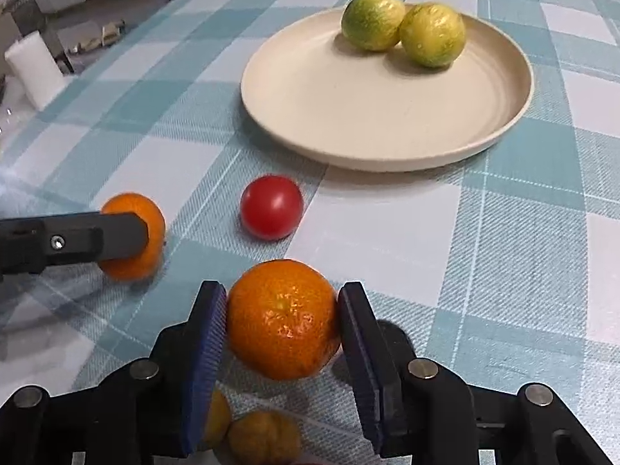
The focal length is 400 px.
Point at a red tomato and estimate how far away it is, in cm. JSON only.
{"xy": [271, 206], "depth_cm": 19.4}
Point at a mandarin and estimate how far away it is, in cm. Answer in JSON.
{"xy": [283, 328], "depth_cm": 12.0}
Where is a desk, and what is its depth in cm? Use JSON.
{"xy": [617, 269], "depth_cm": 14.8}
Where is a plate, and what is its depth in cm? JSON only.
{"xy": [353, 134], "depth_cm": 24.5}
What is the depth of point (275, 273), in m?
0.13
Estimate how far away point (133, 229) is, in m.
0.16
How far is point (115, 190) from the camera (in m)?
0.27
